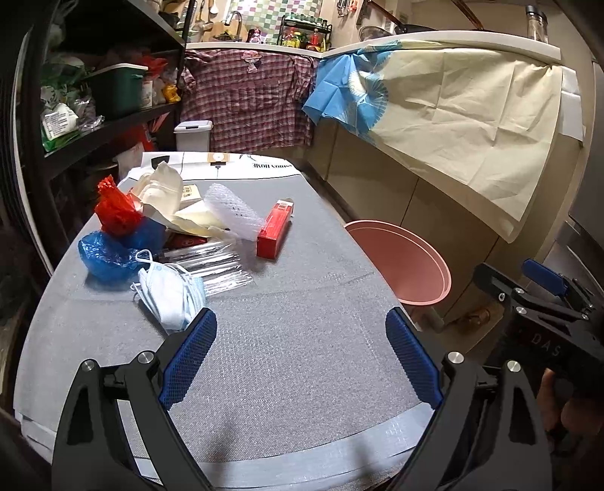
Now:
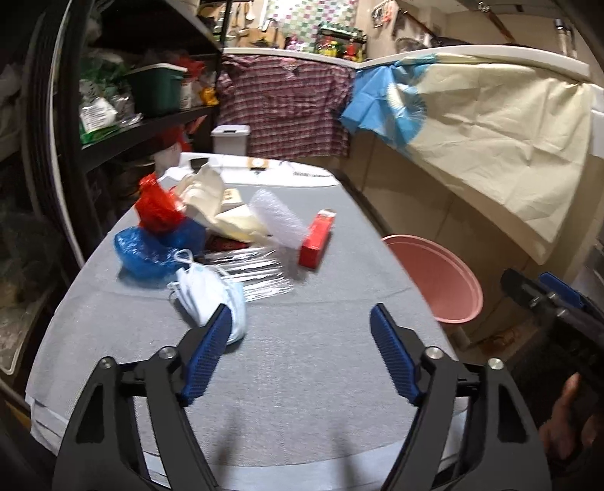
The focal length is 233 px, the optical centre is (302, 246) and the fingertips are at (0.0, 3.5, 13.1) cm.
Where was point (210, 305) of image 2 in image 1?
[169, 303]
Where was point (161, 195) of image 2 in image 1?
[119, 197]
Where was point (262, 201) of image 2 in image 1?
[217, 195]
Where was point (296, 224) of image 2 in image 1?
[250, 216]
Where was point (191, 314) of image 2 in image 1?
[153, 313]
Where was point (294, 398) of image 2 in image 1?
[259, 390]
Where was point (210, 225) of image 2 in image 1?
[168, 223]
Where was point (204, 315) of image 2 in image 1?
[164, 313]
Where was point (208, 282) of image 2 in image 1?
[167, 280]
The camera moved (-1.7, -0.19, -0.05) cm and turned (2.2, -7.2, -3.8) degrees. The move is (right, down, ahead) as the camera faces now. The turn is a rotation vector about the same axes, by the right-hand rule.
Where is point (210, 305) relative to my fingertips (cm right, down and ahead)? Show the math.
Match in image 1: (169, 303)
Lens distortion: too large to triangulate
Estimated depth ≈ 19.3 cm
Right of the camera ≈ -8.3 cm
Down from the camera ≈ 5.4 cm
From the fingertips = (right, down, depth) - fingertips = (-8.3, 5.4, 19.3) - (0.0, 3.5, 13.1) = (-8.3, 1.9, 6.2) cm
If I closed now, would that point be between the fingertips? no
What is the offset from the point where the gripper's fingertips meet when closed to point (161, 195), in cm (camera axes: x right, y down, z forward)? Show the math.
Match in image 1: (119, 197)
Lens distortion: too large to triangulate
Estimated depth ≈ 22.4 cm
Right of the camera ≈ -16.0 cm
Down from the camera ≈ -5.7 cm
From the fingertips = (right, down, depth) - fingertips = (-16.0, -5.7, 22.4) - (0.0, 3.5, 13.1) = (-16.0, -9.2, 9.3) cm
If I closed now, would that point be between the fingertips? no
